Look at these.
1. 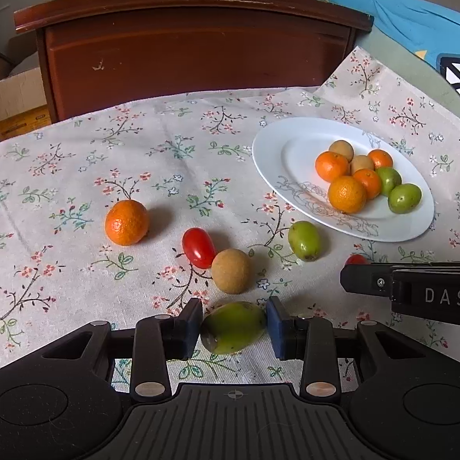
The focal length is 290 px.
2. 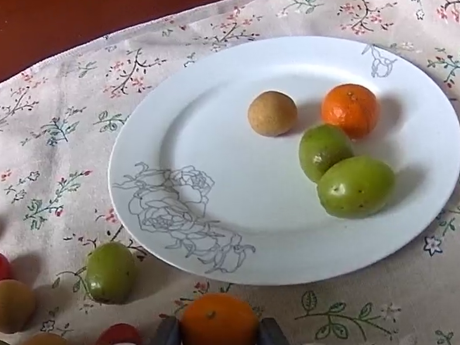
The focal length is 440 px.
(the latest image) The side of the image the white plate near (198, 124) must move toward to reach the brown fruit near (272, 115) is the right.
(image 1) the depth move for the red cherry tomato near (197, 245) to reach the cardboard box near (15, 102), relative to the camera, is farther
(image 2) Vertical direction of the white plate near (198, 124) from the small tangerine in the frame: up
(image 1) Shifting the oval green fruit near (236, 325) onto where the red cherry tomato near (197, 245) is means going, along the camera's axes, 1.0 inches to the left, 1.4 inches up and 2.3 inches forward.
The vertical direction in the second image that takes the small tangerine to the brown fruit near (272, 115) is up.
